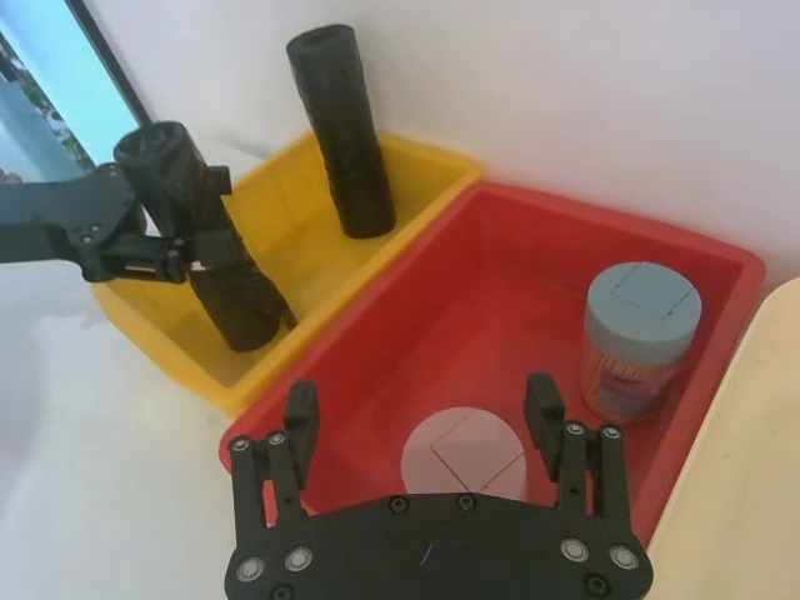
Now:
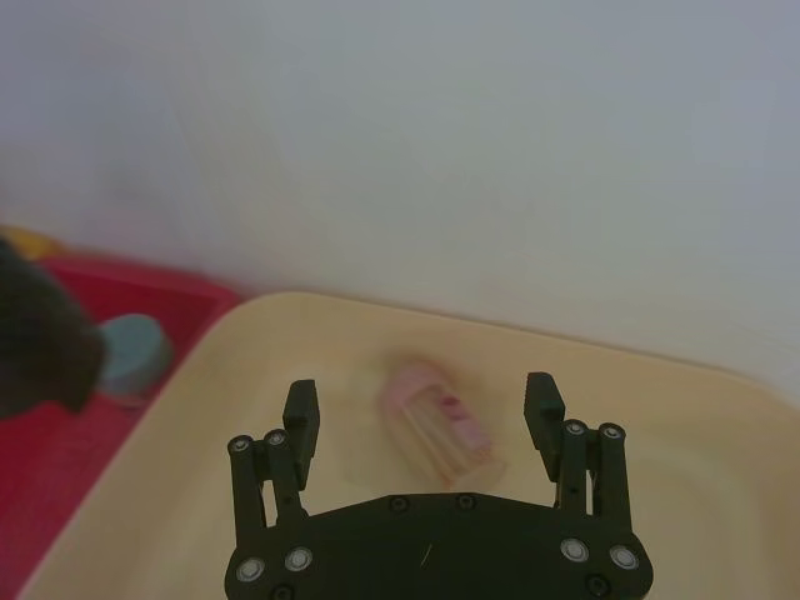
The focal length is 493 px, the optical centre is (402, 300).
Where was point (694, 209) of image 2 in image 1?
out of view
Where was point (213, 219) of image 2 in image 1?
[764, 154]
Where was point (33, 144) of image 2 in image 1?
[523, 47]
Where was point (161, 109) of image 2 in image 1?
out of view
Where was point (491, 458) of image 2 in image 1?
out of view
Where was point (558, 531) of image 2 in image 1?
on the gripper
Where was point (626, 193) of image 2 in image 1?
out of view
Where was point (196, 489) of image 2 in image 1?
[684, 507]
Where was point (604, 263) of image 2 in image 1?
out of view
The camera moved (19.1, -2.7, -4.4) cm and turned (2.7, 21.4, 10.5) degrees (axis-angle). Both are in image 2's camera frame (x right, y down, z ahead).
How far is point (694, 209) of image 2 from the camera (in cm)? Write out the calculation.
Match in image 1: out of view, so can't triangulate
Estimated depth: about 20.5 cm
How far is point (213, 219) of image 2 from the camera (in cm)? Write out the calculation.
Match in image 1: (764, 154)
Lens distortion: small
Corrected for the turn = (764, 154) rotated by (-2.7, -21.4, -10.5) degrees = (508, 162)
Shift in x = 508 - 213 = 295 px
Pixels from centre = 508 - 402 = 106 px
Depth = (focal length * move right - pixels from centre * move ahead) / shift = (493 * 19.1 - 106 * (-4.4)) / 295 = (9416.3 - (-466.4)) / 295 = 9882.7 / 295 = 33.5 cm
